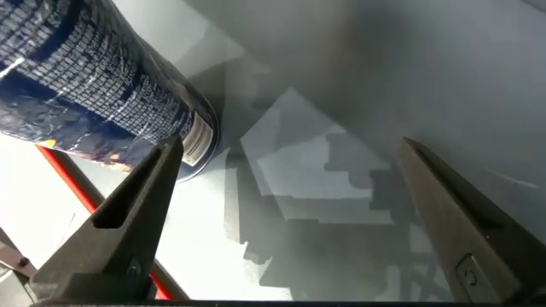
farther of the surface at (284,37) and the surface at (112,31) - The surface at (284,37).
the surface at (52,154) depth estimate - 20.6 centimeters.
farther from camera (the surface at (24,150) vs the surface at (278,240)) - The surface at (24,150).
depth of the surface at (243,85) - 20.6 centimeters.
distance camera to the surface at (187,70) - 21.4 centimeters.
